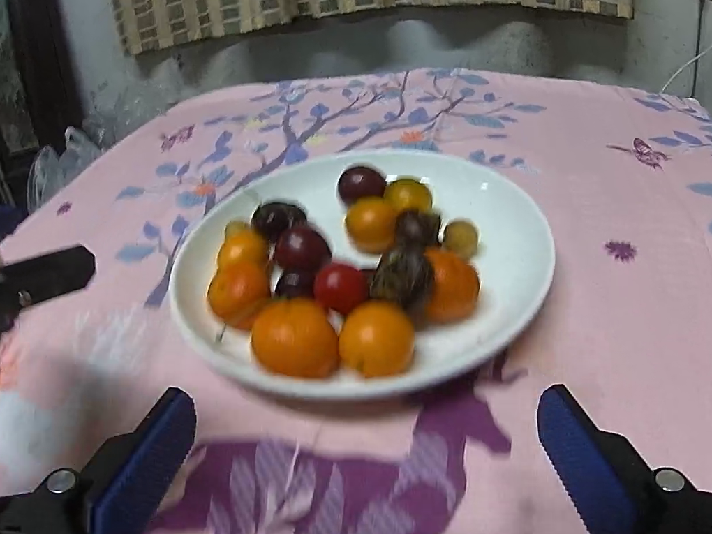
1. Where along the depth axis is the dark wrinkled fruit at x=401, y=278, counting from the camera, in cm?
It's about 21.6 centimeters away.
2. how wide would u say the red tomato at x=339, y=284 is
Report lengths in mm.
28 millimeters, roughly.
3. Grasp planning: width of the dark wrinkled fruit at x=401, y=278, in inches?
I'd say 1.2 inches.
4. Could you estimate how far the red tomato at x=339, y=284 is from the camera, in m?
0.219 meters, roughly.
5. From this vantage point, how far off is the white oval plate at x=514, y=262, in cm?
Approximately 27.2 centimeters.
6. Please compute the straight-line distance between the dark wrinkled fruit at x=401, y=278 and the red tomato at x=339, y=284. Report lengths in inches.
About 1.2 inches apart.
